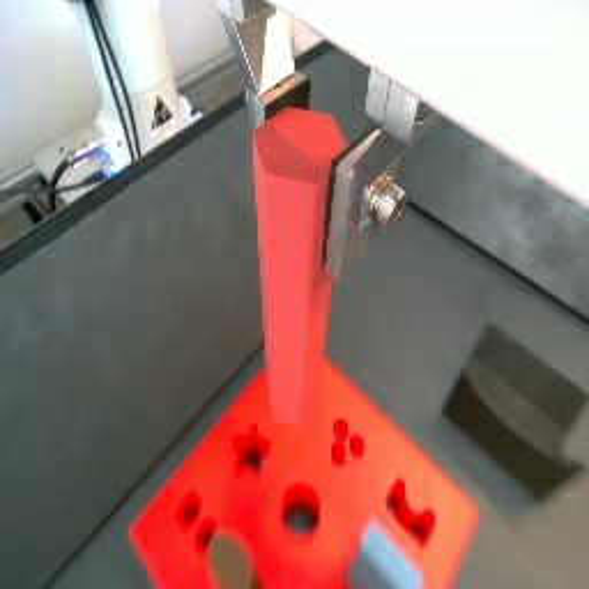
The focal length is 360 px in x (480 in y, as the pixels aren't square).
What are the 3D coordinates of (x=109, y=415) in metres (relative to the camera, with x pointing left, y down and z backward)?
(0.187, 0.093, -0.377)

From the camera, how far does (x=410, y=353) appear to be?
1.553 feet

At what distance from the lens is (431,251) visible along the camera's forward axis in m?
0.562

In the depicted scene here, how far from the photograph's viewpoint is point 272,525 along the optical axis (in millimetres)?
328

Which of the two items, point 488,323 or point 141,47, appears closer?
point 488,323

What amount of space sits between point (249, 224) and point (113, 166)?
28.5cm

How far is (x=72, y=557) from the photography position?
14.24 inches

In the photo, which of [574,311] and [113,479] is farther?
[574,311]

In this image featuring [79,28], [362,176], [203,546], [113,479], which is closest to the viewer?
[362,176]

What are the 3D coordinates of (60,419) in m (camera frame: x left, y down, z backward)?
(0.224, 0.091, -0.352)

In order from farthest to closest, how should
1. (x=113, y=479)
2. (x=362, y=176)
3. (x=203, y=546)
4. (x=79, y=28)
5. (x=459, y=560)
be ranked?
(x=79, y=28) > (x=113, y=479) > (x=459, y=560) > (x=203, y=546) > (x=362, y=176)

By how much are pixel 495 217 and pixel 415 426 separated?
0.946ft

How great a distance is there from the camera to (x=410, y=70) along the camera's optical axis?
8.1cm

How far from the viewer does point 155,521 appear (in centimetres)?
33.1

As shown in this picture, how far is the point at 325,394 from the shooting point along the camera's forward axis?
0.390 m

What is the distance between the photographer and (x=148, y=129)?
0.547 meters

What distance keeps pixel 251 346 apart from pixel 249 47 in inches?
14.56

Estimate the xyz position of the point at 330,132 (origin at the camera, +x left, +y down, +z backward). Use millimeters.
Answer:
(-15, -43, -126)

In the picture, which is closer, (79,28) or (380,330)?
(380,330)

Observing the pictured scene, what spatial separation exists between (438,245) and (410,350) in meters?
0.168

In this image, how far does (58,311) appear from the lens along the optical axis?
1.156ft

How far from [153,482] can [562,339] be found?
537mm

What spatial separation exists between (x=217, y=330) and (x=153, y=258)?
0.322 feet
